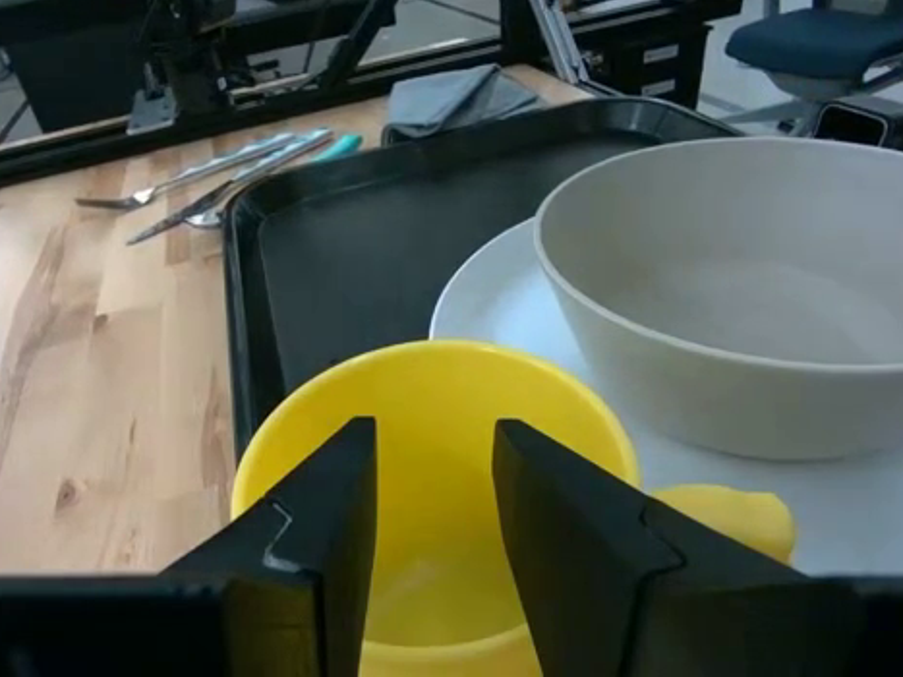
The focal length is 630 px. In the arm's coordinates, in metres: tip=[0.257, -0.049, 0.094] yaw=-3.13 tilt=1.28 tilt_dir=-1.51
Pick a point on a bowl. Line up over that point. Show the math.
Bowl: at (766, 264)
Where the gripper would land: below the picture
Offset right in the picture ≈ 0.161 m
Offset up in the picture ≈ 0.182 m
Picture right, in the arm's axes = (cos(yaw), sin(yaw)) = (cos(-3.13), sin(-3.13)) = (-1.000, -0.012)
Picture up, in the arm's axes = (-sin(yaw), cos(yaw)) = (0.012, -1.000)
Move = offset right × picture right + offset up × picture up = 0.161 × (-1.000, -0.012) + 0.182 × (0.012, -1.000) = (-0.159, -0.184) m
Goal = tip + move = (0.257, -0.049) + (-0.159, -0.184) = (0.098, -0.233) m
Length of the move = √((-0.159)² + (-0.184)²) = 0.243 m
Lined up before the move (within 0.02 m)? 0.243 ≥ 0.02, so no
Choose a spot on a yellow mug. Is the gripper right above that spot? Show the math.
Yellow mug: at (436, 387)
Where the gripper would land: below the picture
Offset right in the picture ≈ 0.000 m
Offset up in the picture ≈ 0.063 m
Picture right, in the arm's axes = (cos(yaw), sin(yaw)) = (cos(-3.13), sin(-3.13)) = (-1.000, -0.012)
Picture up, in the arm's axes = (-sin(yaw), cos(yaw)) = (0.012, -1.000)
Move = offset right × picture right + offset up × picture up = 0.000 × (-1.000, -0.012) + 0.063 × (0.012, -1.000) = (0.001, -0.063) m
Goal = tip + move = (0.257, -0.049) + (0.001, -0.063) = (0.258, -0.112) m
Length of the move = √(0.001² + (-0.063)²) = 0.063 m
Lined up (within 0.02 m)? 0.063 ≥ 0.02, so no
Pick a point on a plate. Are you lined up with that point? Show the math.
Plate: at (890, 505)
Where the gripper would land: below the picture
Offset right in the picture ≈ 0.146 m
Offset up in the picture ≈ 0.057 m
Picture right, in the arm's axes = (cos(yaw), sin(yaw)) = (cos(-3.13), sin(-3.13)) = (-1.000, -0.012)
Picture up, in the arm's axes = (-sin(yaw), cos(yaw)) = (0.012, -1.000)
Move = offset right × picture right + offset up × picture up = 0.146 × (-1.000, -0.012) + 0.057 × (0.012, -1.000) = (-0.145, -0.059) m
Goal = tip + move = (0.257, -0.049) + (-0.145, -0.059) = (0.112, -0.108) m
Length of the move = √((-0.145)² + (-0.059)²) = 0.157 m
Lined up (within 0.02 m)? 0.157 ≥ 0.02, so no
